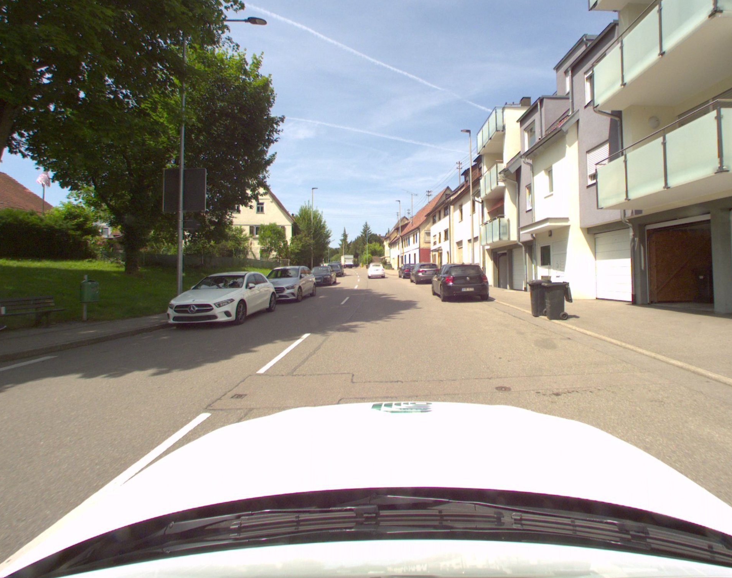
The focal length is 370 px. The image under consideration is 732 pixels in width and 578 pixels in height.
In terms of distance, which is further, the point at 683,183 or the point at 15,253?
the point at 15,253

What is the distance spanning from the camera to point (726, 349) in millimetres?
5153

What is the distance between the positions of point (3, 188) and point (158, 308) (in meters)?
45.4

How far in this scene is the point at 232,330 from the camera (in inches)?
375

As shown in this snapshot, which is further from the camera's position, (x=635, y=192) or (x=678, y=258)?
(x=678, y=258)

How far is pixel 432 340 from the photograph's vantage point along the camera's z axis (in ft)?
23.9

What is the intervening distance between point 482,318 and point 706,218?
5787 millimetres

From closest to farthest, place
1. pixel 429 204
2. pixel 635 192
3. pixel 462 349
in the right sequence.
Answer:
pixel 462 349, pixel 635 192, pixel 429 204

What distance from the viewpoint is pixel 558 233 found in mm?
13339

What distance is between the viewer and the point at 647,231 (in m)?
10.00

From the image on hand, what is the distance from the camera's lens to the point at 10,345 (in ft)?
26.1

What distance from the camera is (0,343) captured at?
8240 millimetres

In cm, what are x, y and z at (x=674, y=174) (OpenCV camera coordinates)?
(615, -223, 677)

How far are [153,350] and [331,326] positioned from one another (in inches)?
145

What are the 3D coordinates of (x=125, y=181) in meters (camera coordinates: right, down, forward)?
(-11.21, -5.04, 18.23)

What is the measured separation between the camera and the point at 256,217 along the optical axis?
40.7 m

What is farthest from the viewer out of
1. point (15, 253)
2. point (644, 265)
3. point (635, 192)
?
point (15, 253)

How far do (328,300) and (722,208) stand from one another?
12.9 metres

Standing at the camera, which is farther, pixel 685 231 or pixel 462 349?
pixel 685 231

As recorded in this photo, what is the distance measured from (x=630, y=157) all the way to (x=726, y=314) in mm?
3936

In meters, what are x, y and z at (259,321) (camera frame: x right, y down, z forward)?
(-2.93, 0.88, 10.86)

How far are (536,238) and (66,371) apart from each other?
1520cm

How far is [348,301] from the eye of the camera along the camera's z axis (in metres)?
15.6
